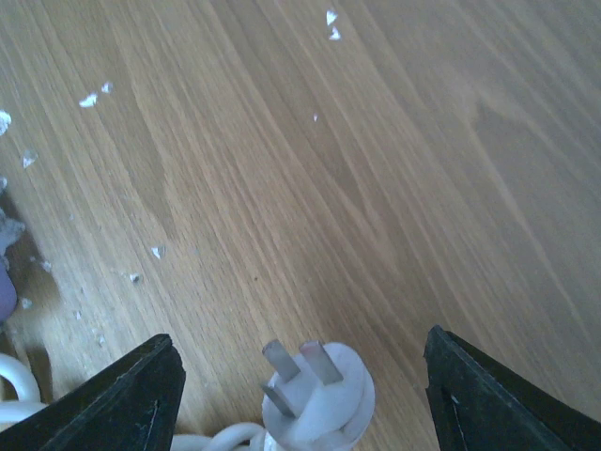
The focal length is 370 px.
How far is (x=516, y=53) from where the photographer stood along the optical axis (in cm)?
16.7

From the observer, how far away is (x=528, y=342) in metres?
0.14

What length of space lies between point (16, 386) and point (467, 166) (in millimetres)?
208

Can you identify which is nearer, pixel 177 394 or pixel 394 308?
pixel 177 394

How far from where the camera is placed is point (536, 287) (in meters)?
0.15

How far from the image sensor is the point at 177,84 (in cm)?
17.6

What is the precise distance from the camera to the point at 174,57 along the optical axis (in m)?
0.18

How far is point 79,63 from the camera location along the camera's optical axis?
0.598 ft

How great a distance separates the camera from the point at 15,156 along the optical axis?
175 mm

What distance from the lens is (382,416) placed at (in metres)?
0.14

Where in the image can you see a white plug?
(315,395)

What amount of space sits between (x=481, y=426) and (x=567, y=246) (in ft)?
0.36

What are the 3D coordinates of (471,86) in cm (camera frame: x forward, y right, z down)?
(16.5, 7.7, -6.3)

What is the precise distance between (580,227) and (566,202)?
1.2cm

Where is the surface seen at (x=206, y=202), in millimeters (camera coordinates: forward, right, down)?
(164, -43, -11)

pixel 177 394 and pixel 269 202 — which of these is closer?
pixel 177 394

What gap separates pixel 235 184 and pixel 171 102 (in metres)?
0.05
